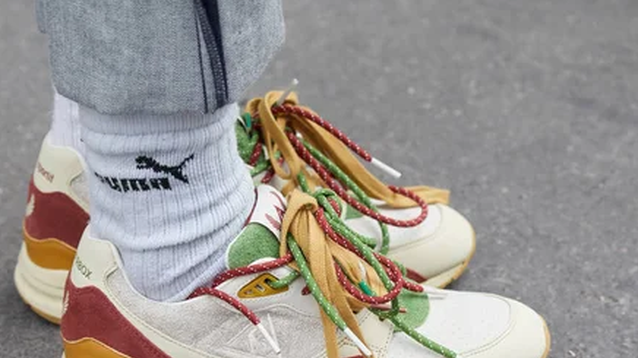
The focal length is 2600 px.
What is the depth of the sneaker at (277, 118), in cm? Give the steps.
Edge pixels: (14, 268), (472, 225)
True size parallel to the image plane ≈ 28.9 cm
Size in the image = √((472 - 14)² + (268 - 225)²) = 460 px
Depth = focal length · true size / size in the image = 2600 · 28.9 / 460 = 163.3 cm
